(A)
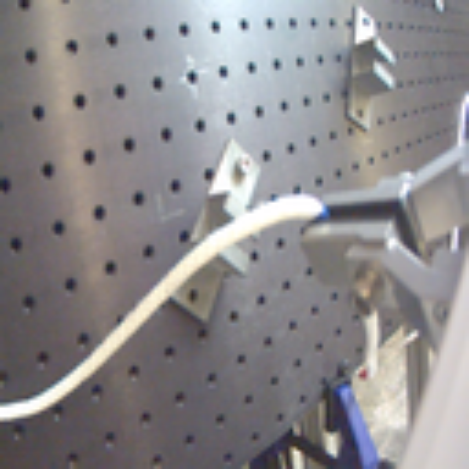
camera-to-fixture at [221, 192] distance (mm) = 231
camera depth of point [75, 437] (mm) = 198
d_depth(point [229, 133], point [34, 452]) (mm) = 72
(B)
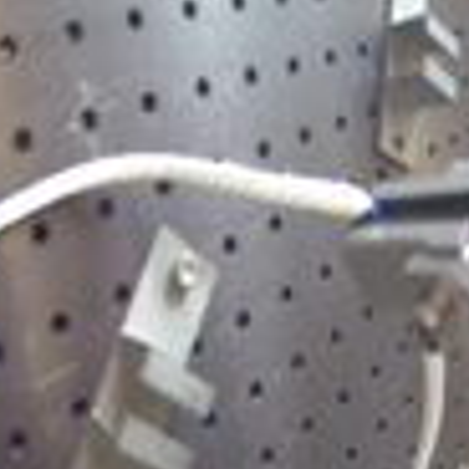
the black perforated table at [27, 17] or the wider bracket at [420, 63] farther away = wider bracket
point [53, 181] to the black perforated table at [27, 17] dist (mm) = 44
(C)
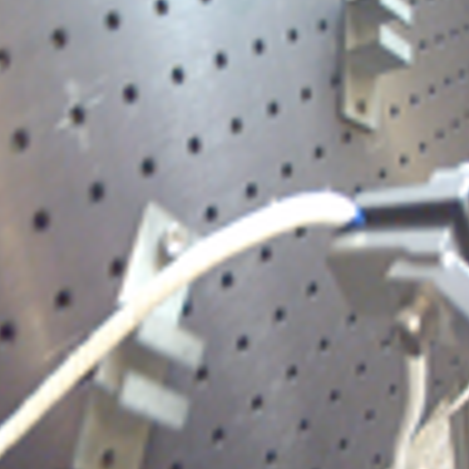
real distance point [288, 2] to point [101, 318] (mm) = 157
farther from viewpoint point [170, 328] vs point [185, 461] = point [185, 461]
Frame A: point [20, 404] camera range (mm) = 177
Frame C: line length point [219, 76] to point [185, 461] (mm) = 134
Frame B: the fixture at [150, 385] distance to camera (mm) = 169
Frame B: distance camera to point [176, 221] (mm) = 206
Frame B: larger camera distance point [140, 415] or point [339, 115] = point [339, 115]
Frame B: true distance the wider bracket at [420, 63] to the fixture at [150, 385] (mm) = 179
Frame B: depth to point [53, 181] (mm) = 173
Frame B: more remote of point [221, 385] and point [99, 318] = point [221, 385]
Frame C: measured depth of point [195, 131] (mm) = 231
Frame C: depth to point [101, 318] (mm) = 204
